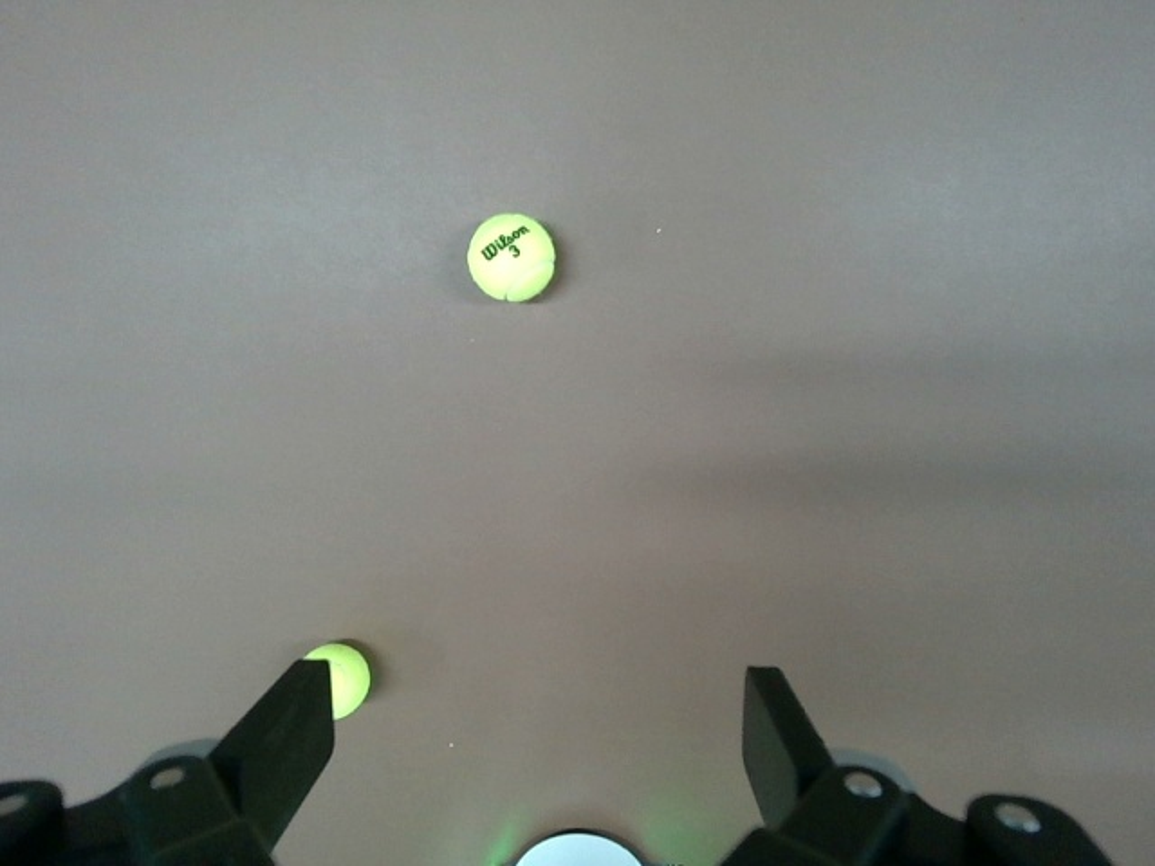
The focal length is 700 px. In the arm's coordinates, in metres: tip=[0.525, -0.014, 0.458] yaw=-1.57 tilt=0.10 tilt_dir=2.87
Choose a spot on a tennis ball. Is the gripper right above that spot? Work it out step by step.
Tennis ball: pixel (511, 257)
Going straight down, the gripper lands at: (585, 415)
Offset right in the picture: about -0.052 m
Offset up in the picture: about 0.132 m
Picture right, in the arm's axes = (cos(yaw), sin(yaw)) = (cos(-1.57), sin(-1.57)) = (0.001, -1.000)
Picture up, in the arm's axes = (-sin(yaw), cos(yaw)) = (1.000, 0.001)
Move = offset right * picture right + offset up * picture up = -0.052 * (0.001, -1.000) + 0.132 * (1.000, 0.001) = (0.132, 0.052) m
New position = tip + move = (0.525, -0.014) + (0.132, 0.052) = (0.657, 0.038) m
Distance to move = sqrt(0.132^2 + 0.052^2) = 0.142 m
Lined up (within 0.02 m)? 0.142 >= 0.02, so no
